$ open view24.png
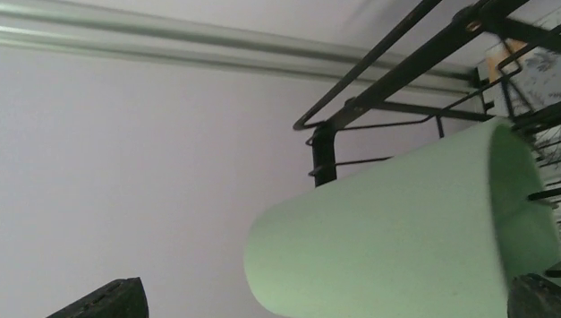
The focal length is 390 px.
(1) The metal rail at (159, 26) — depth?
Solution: 13.2 inches
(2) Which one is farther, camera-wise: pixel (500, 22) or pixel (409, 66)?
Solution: pixel (409, 66)
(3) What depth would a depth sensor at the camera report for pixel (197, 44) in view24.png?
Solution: 13.7 inches
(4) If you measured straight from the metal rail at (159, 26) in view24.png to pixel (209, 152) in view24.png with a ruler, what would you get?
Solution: 4.5 inches
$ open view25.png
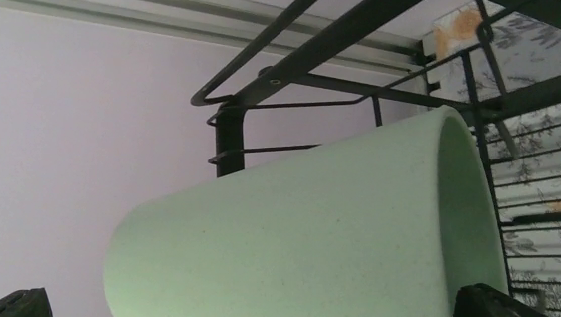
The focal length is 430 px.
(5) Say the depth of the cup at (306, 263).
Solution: 4.0 inches
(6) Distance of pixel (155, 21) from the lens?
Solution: 12.7 inches
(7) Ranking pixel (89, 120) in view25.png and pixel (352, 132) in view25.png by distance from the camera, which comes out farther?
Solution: pixel (352, 132) in view25.png
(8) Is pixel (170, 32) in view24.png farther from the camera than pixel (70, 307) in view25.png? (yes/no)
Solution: yes
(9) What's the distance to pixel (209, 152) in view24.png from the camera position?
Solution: 13.6 inches
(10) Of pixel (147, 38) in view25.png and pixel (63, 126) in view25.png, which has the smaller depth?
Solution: pixel (63, 126) in view25.png
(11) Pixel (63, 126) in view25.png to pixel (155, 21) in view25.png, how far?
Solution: 4.2 inches
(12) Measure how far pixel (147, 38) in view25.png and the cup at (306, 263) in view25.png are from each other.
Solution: 10.9 inches
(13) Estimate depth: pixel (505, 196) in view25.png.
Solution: 13.9 inches
